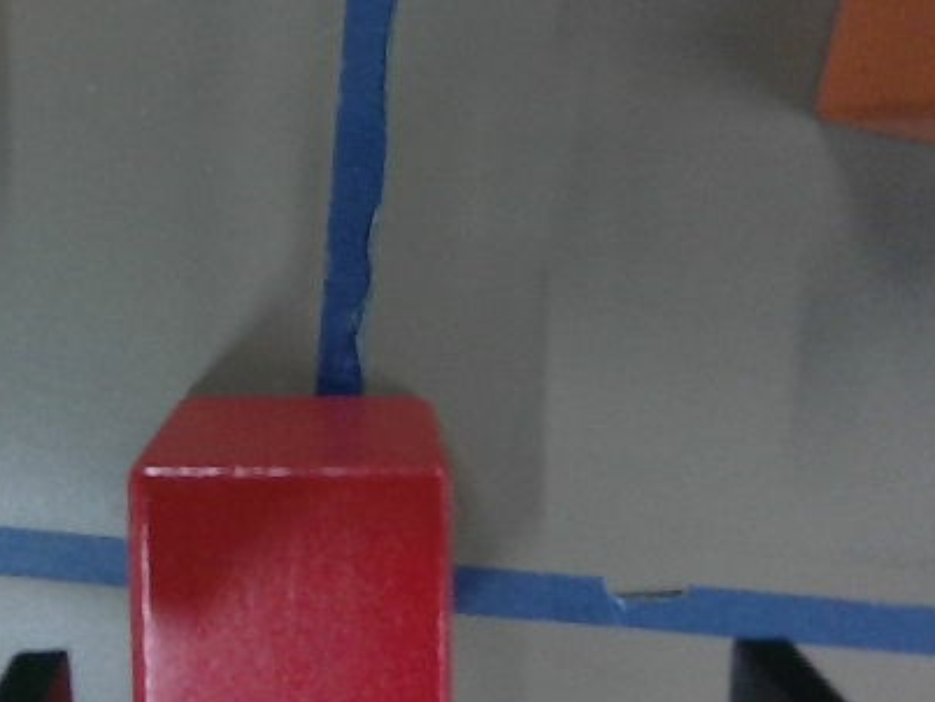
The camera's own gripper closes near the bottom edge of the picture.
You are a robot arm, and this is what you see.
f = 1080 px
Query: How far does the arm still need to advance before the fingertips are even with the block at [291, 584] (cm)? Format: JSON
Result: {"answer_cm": 0.7}
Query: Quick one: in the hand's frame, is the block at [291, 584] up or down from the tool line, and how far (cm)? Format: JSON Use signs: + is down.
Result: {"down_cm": -1.0}
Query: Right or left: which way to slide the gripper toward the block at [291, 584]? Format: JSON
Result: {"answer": "left"}
